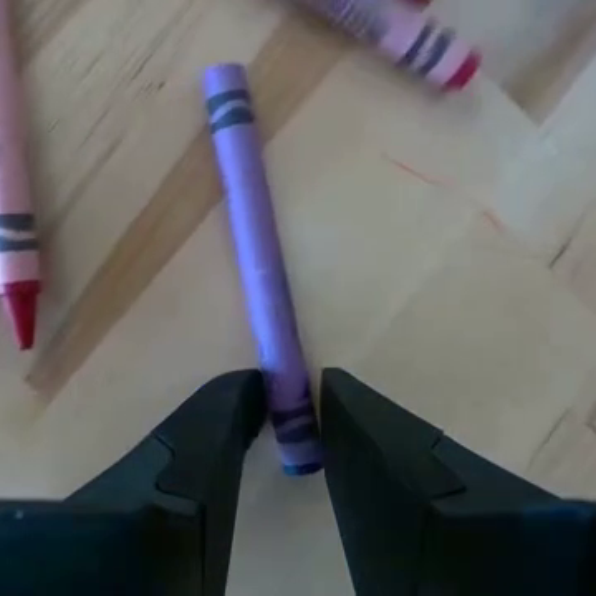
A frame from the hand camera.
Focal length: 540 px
Query: How far must I translate sideways so my jaws align with the red crayon near <2, 199>?
a. 49 mm to the right
b. 49 mm to the left
Result: b
Query: Would you say the end effector should go up or down, in its camera view, to point directly at the purple crayon near <262, 275>?
a. down
b. up
Result: b
Query: How far is the purple crayon near <262, 275> displaced sideways from the gripper fingers? Measure in millimetres.
Result: 5 mm to the left
